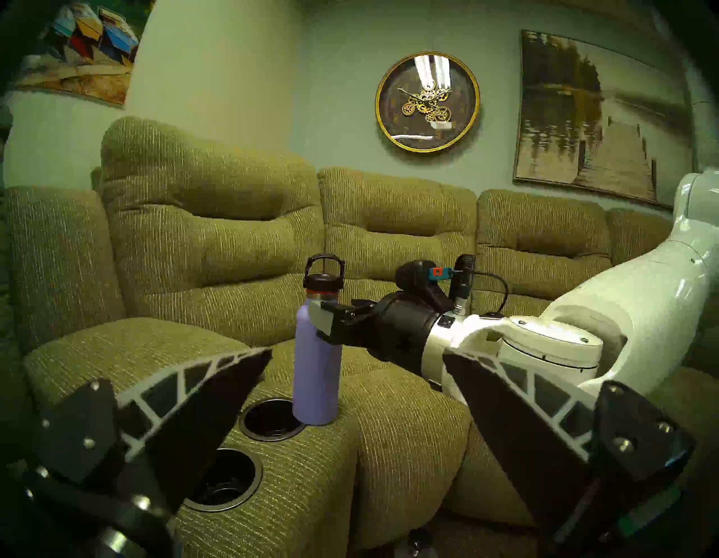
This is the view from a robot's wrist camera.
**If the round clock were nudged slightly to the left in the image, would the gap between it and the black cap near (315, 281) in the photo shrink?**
yes

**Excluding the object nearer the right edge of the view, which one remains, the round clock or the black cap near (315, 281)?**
the black cap

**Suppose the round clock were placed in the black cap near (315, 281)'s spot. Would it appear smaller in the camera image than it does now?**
no

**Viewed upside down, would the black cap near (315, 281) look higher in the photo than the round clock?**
yes

